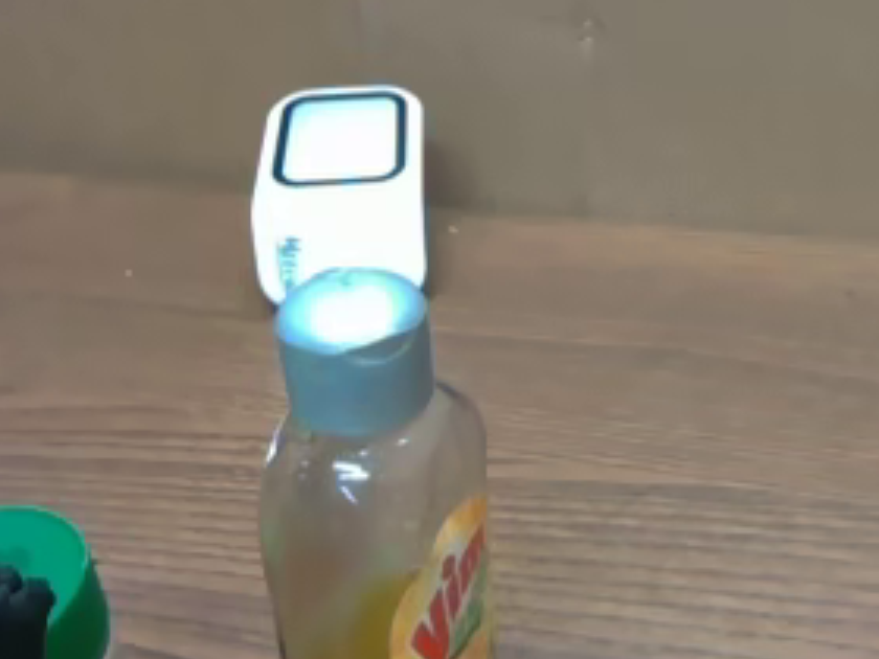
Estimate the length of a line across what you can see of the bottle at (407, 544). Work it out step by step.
Real size ≈ 4.7 cm
Endpoints: (266, 557), (485, 538)
Apparent size = √((485 - 266)² + (557 - 538)²) = 220 px
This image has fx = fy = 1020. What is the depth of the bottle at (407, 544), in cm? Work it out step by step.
Depth = focal length · real size / apparent size = 1020 · 4.7 / 220 = 21.8 cm
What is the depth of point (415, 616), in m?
0.22
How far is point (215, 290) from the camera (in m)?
0.58
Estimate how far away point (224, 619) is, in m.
0.35
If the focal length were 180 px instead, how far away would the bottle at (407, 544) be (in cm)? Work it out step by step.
Depth = focal length · real size / apparent size = 180 · 4.7 / 220 = 3.8 cm
